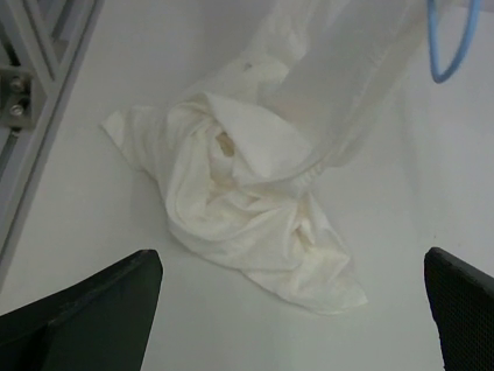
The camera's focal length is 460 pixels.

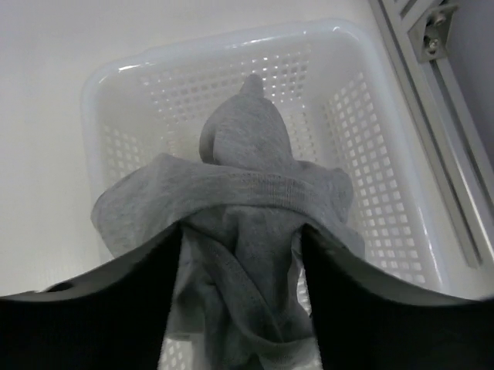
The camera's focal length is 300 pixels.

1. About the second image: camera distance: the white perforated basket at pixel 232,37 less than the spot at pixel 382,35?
yes
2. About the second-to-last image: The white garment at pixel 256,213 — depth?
about 408 mm
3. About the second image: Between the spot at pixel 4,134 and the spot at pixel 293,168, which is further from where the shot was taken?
the spot at pixel 4,134
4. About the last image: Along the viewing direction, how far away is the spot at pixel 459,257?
about 344 mm
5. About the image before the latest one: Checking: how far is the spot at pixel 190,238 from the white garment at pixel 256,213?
about 63 mm
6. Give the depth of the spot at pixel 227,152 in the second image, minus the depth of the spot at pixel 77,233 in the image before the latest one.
-287 mm
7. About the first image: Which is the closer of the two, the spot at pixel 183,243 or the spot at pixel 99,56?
the spot at pixel 183,243
